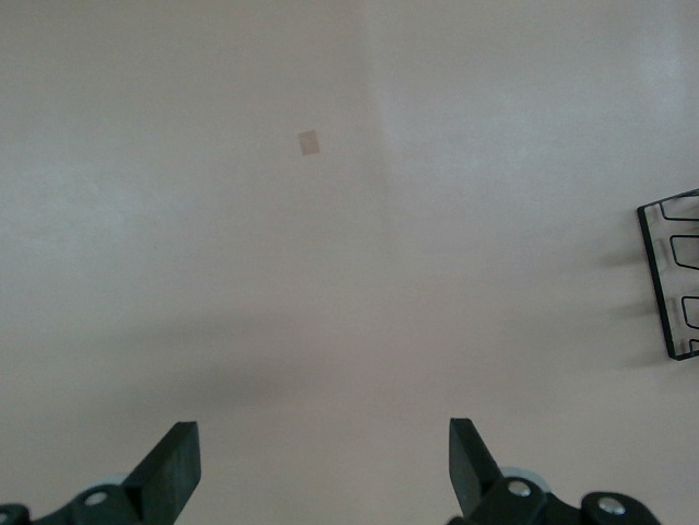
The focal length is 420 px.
Query: Where along the depth axis is the holder, counting from the camera? Report lengths in cm.
Result: 59.0
Query: I want to know how far pixel (423, 88) is from the camera. Report lengths in cm.
Result: 56.0
Query: Calculate the distance from pixel (191, 138) to pixel (627, 16). Report lengths in cm.
Result: 59.9
